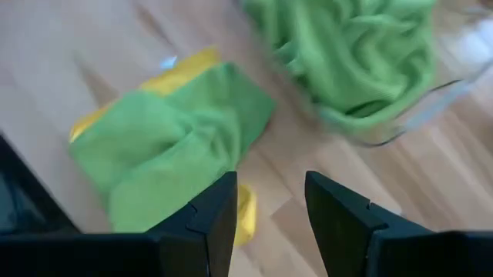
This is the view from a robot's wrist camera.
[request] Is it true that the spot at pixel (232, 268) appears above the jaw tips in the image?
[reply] No.
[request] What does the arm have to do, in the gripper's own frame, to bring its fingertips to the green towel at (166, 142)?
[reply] Left by 10.1 centimeters, down by 4.1 centimeters and forward by 15.1 centimeters.
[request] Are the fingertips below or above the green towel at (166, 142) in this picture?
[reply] Below.
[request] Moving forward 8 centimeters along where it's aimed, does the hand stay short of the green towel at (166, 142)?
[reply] Yes.
